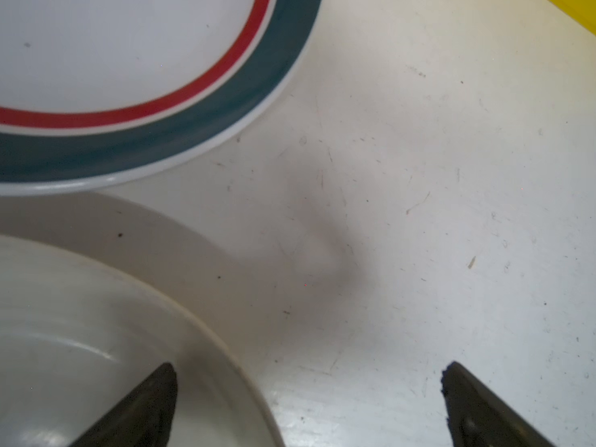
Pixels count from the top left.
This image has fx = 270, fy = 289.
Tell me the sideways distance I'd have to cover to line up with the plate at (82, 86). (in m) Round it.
Left by 0.08 m.

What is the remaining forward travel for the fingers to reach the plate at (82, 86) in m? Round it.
Approximately 0.04 m.

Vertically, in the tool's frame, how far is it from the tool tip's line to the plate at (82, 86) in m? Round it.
Up by 0.08 m.

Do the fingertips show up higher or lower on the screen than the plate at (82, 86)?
Lower.

